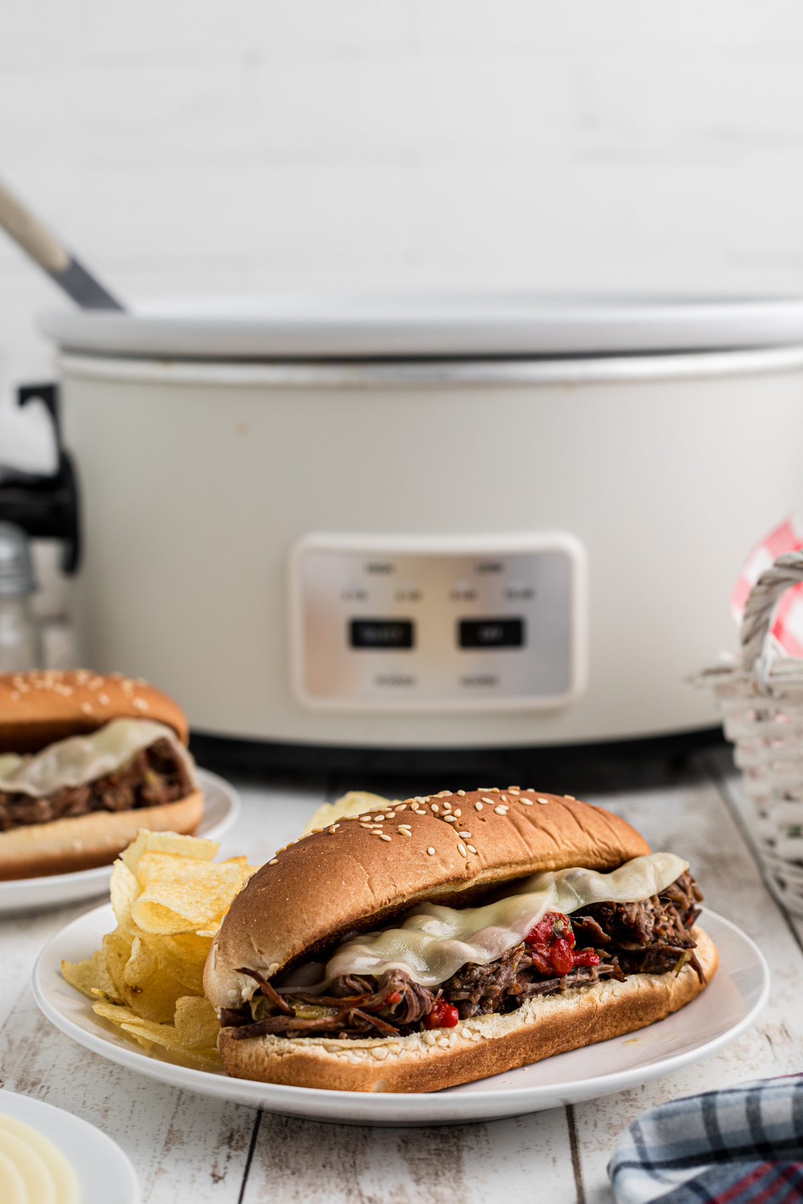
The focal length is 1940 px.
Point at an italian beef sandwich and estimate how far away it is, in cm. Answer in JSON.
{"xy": [453, 945], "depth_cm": 57.7}
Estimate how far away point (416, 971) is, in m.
0.572
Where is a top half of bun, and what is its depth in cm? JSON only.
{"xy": [403, 874], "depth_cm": 58.8}
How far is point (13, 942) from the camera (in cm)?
72.3
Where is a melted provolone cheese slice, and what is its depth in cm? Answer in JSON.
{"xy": [494, 921], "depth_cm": 59.7}
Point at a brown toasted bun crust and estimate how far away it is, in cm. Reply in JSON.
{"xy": [461, 1041], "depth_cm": 57.1}
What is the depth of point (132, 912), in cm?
61.2
